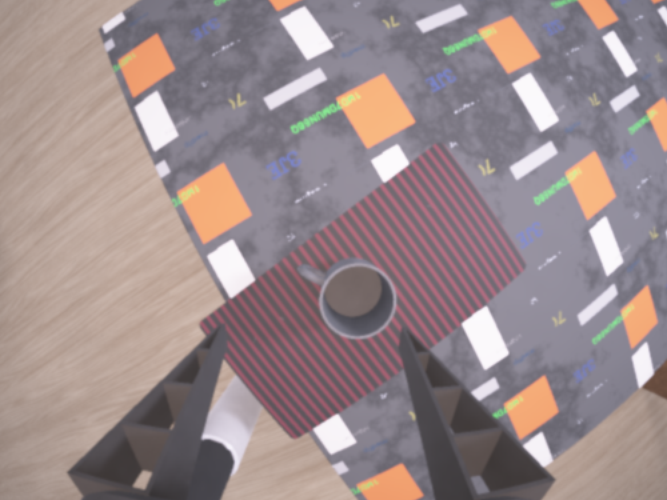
Question: The spot at (144, 360) further away than the spot at (330, 139)?
(A) No
(B) Yes
Answer: B

Question: The spot at (650, 498) further away than the mug at pixel (354, 296)?
(A) Yes
(B) No
Answer: A

Question: Find the distance between the spot at (488, 132) and the camera.
(A) 124 centimetres
(B) 53 centimetres
(C) 81 centimetres
(D) 191 centimetres
Answer: B

Question: In this picture, how far from the camera is the spot at (258, 243)?
(A) 31 centimetres
(B) 19 centimetres
(C) 53 centimetres
(D) 11 centimetres
Answer: C

Question: Estimate the camera's range to the spot at (531, 26).
(A) 88 centimetres
(B) 52 centimetres
Answer: B

Question: Checking: how far is the spot at (231, 40) from my camera right now?
(A) 112 centimetres
(B) 52 centimetres
Answer: B

